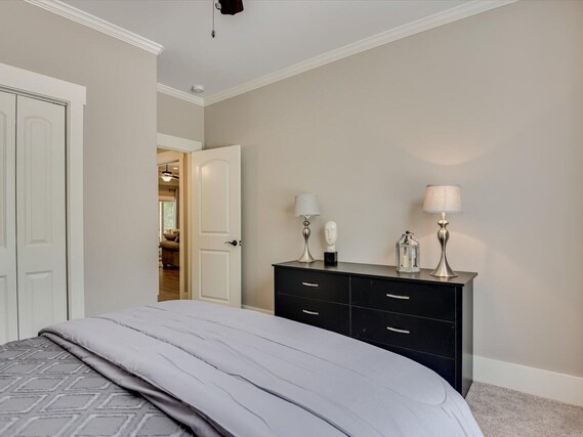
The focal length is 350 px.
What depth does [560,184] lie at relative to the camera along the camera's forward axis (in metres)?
2.22

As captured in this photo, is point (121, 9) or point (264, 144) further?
point (264, 144)

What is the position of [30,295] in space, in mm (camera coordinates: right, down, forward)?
(-1801, 530, 2367)

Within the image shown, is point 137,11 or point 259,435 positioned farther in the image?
point 137,11

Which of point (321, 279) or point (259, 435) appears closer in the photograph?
point (259, 435)

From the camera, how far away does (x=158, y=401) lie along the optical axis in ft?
3.05

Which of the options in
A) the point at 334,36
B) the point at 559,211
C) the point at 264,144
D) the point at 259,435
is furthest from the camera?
the point at 264,144

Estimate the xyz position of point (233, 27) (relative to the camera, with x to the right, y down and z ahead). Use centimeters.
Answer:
(-47, -153, 276)

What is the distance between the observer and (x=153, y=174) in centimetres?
310

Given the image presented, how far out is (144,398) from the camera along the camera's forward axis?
0.97 m

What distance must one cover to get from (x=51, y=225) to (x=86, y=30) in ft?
5.02

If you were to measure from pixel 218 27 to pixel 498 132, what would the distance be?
2.24 metres

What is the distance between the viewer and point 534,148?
90.7 inches

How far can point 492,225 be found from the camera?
8.04ft

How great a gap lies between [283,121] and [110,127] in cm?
164

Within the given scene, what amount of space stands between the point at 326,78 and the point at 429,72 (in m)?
0.97

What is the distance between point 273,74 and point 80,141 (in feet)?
6.49

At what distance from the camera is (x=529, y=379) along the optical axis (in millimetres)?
2306

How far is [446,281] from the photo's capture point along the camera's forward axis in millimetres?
2142

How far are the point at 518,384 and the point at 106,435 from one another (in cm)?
256

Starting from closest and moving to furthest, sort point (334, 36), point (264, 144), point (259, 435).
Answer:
point (259, 435) < point (334, 36) < point (264, 144)

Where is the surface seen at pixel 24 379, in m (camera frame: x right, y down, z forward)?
(-0.83, 0.50, 1.06)

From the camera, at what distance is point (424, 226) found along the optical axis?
272 cm
